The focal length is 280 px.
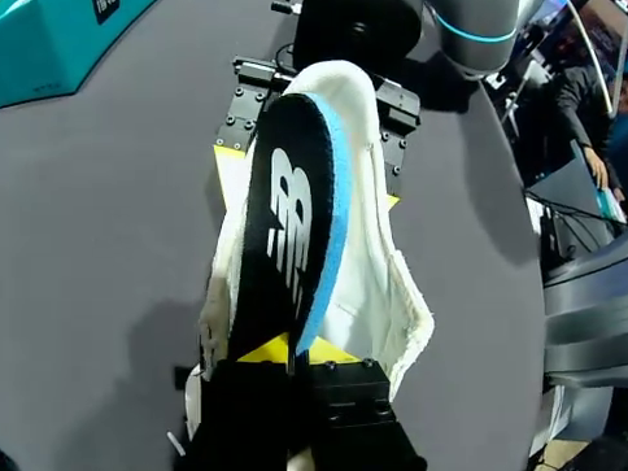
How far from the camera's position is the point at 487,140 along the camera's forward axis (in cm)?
32.9

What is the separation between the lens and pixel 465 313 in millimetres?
226

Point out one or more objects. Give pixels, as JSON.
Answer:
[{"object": "shoe", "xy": [373, 277]}, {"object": "insole", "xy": [295, 225]}]

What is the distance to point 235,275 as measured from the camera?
0.372 feet

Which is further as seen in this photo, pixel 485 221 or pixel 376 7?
pixel 485 221

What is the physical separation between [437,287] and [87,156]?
13.42 inches

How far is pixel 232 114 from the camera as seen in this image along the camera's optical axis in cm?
15.3

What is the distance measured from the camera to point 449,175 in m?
0.276

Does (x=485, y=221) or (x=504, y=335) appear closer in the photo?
(x=504, y=335)

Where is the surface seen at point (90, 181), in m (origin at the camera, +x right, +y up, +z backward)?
(-0.191, 0.047, -0.174)

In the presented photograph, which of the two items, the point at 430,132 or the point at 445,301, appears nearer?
the point at 445,301

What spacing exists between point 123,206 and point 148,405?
0.151m

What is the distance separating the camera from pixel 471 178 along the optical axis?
0.942 feet

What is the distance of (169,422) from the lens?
0.139 meters

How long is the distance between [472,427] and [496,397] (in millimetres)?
43

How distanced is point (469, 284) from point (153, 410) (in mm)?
292

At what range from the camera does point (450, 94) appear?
1.123ft

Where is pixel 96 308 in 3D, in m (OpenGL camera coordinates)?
(-0.159, -0.053, -0.149)
